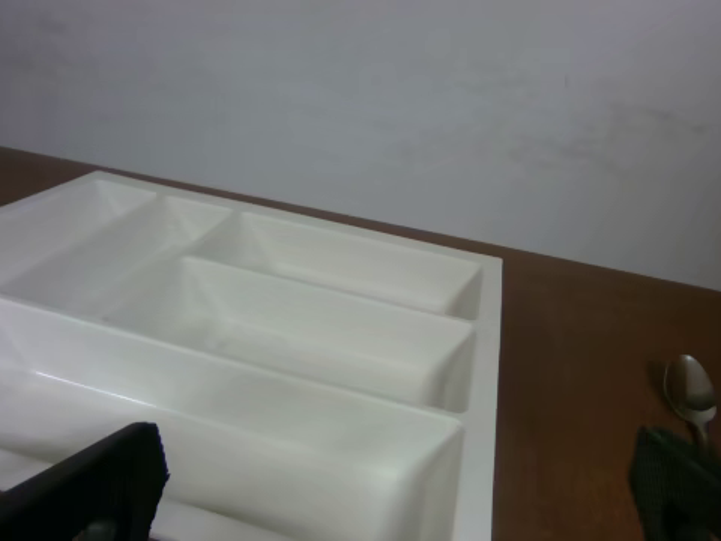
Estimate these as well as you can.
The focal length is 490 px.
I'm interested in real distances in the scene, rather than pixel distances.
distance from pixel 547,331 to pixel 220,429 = 0.305 m
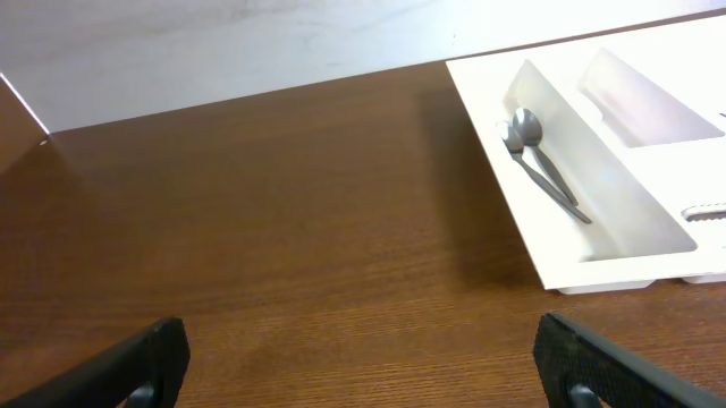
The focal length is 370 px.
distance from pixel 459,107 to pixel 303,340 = 0.340 m
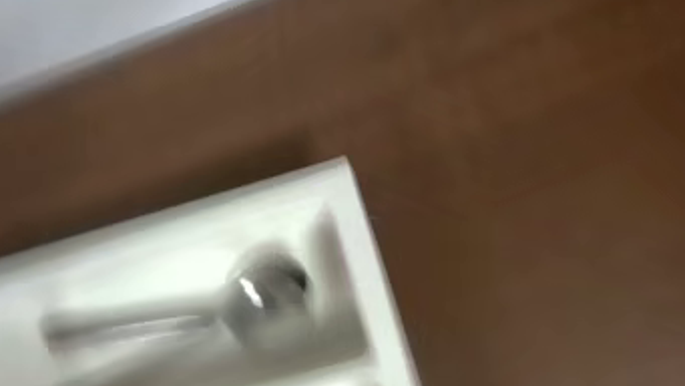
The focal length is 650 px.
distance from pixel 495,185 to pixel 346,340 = 0.137 m
